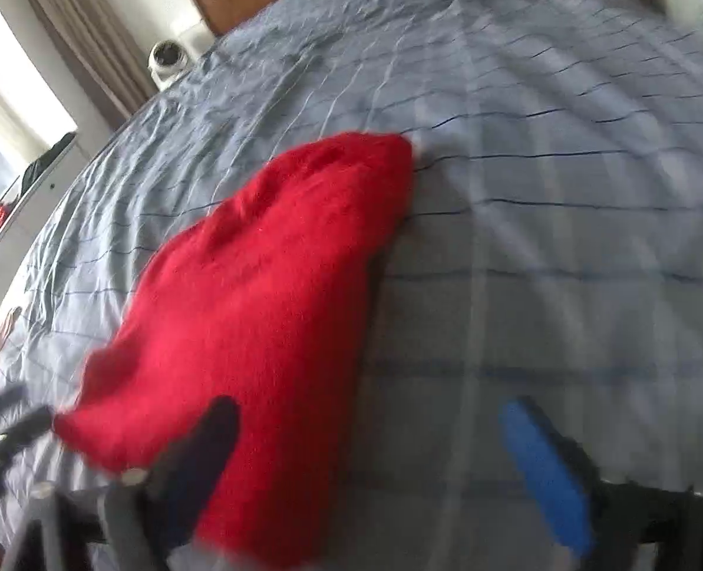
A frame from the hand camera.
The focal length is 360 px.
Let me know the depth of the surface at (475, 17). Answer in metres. Depth: 0.448 metres.
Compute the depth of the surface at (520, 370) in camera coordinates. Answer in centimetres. Somewhere near 14.0 centimetres.
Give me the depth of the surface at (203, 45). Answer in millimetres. The surface at (203, 45) sits about 1545 millimetres away.
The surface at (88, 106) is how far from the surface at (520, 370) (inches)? My estimate is 96.1 inches.
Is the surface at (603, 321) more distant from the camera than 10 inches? No
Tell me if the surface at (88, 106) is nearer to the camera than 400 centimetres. Yes
